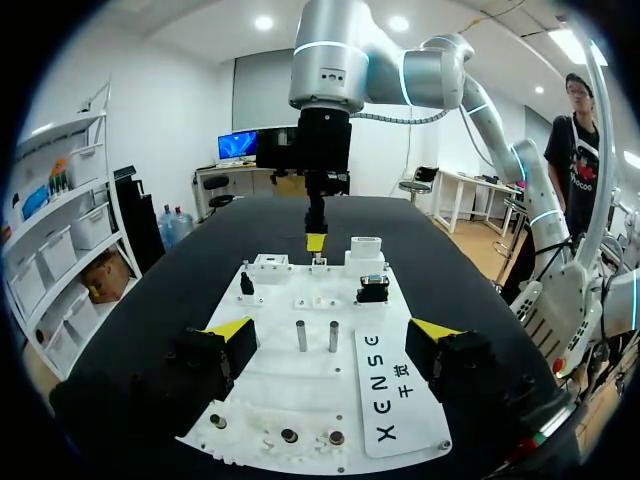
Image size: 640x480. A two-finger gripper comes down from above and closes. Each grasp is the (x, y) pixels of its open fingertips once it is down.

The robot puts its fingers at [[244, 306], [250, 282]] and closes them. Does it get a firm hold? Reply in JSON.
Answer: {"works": true}

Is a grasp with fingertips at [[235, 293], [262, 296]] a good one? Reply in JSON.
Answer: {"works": true}

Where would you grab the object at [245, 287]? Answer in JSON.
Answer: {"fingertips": [[227, 301], [269, 286]]}

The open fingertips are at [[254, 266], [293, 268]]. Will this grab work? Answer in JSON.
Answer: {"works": true}

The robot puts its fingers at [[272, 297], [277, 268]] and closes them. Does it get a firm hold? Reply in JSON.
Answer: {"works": false, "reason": "finger_hits_object"}

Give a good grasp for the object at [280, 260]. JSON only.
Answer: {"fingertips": [[247, 269], [295, 272]]}

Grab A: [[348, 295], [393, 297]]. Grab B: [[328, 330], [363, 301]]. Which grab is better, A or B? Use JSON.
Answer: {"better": "A", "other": "finger_hits_object"}

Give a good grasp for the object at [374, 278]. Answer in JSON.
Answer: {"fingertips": [[339, 293], [403, 300]]}

